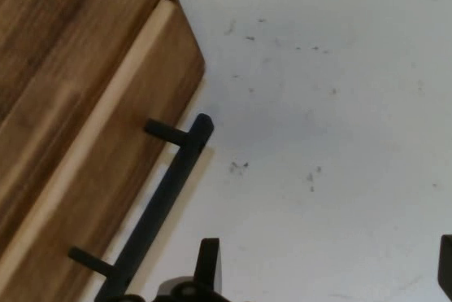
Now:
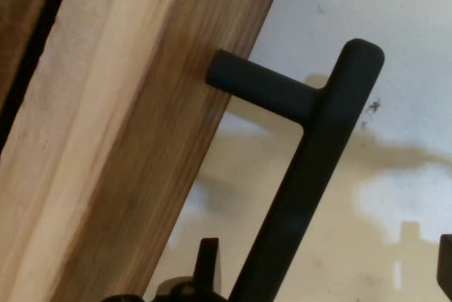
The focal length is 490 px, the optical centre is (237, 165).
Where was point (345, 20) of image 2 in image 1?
[233, 128]
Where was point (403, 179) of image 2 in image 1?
[257, 198]
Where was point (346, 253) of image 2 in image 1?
[229, 235]
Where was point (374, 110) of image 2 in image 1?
[245, 166]
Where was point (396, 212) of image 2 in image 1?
[253, 213]
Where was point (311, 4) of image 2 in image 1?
[218, 121]
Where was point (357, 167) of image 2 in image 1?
[236, 193]
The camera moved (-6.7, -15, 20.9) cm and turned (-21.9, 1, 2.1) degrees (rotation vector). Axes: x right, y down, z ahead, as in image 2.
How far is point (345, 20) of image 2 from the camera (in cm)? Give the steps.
In image 1: (233, 128)
Lens distortion: small
Corrected for the turn = (233, 128) rotated by (21.9, -1, -2.1) degrees = (218, -76)
Disparity in x = 218 − 345 = -127 px
Pixels from centre = 218 − 237 = -19 px
Depth = (focal length × move right − pixels from centre × move ahead) / disparity = (490 × (-6.7) − (-19) × 20.9) / (-127) = (-3283 − (-397.1)) / (-127) = -2885.9 / (-127) = 22.7 cm
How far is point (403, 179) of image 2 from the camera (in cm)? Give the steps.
In image 1: (257, 198)
Lens distortion: small
Corrected for the turn = (257, 198) rotated by (21.9, -1, -2.1) degrees = (247, 5)
Disparity in y = 5 − 179 = -174 px
Pixels from centre = 5 − 165 = -160 px
Depth = (focal length × move down − pixels from centre × move ahead) / disparity = (490 × (-15) − (-160) × 20.9) / (-174) = (-7350 − (-3344)) / (-174) = -4006 / (-174) = 23.0 cm
